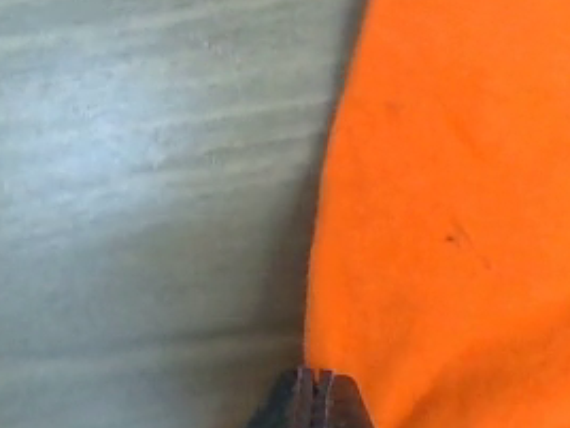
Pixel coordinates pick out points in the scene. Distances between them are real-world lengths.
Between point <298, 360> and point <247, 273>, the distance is 2.2cm.
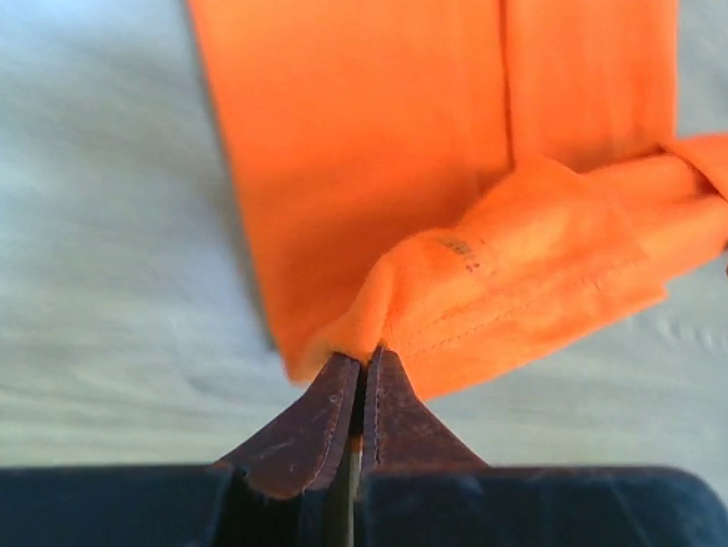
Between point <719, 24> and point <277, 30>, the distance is 23.6cm.
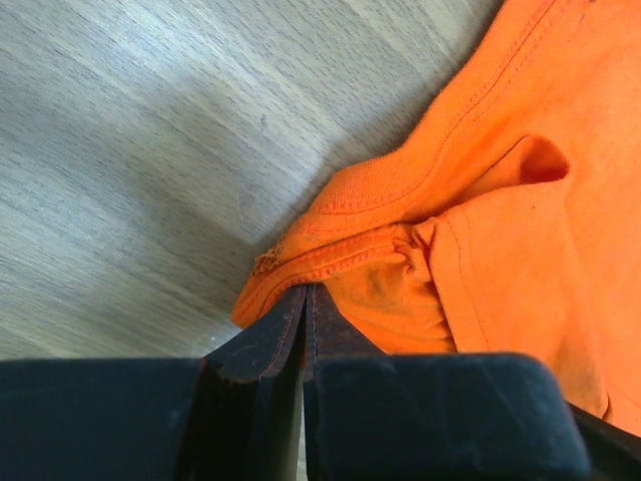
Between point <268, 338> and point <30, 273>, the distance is 8.5cm.
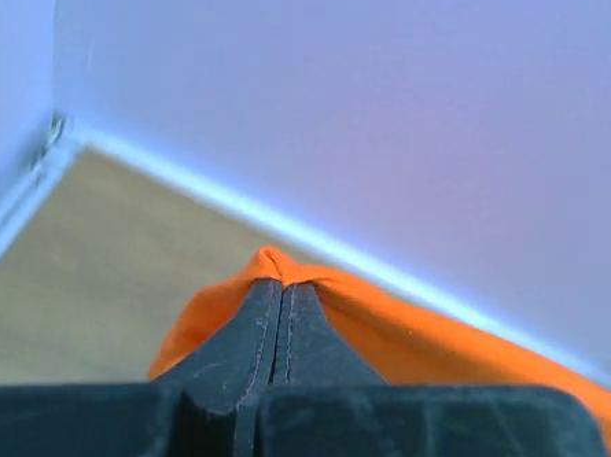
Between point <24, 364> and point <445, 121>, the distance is 47.1cm.
